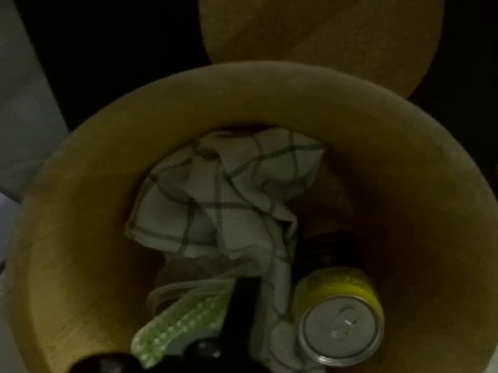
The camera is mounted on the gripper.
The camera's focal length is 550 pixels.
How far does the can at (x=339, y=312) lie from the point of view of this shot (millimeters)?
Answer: The camera is 339mm from the can at (x=339, y=312).
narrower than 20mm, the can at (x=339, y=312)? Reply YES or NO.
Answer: NO
